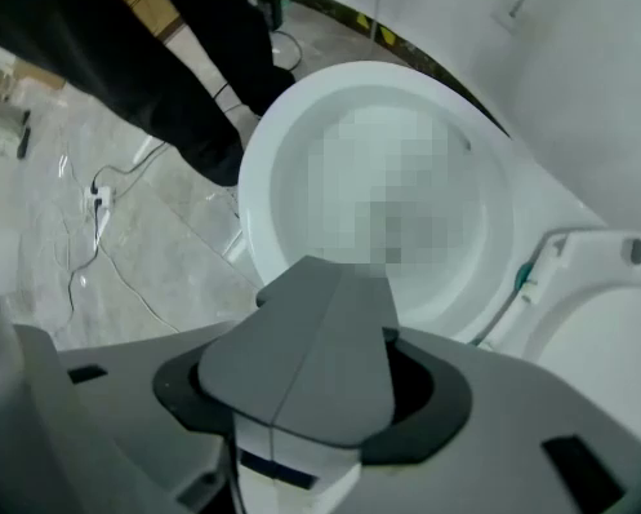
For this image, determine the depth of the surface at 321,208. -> The camera is 31.1 centimetres from the surface at 321,208.
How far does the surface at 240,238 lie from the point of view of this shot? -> About 60.2 centimetres.
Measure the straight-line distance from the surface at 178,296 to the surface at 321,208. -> Somewhere around 68.0 centimetres.
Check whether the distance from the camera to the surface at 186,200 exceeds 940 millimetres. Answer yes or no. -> no
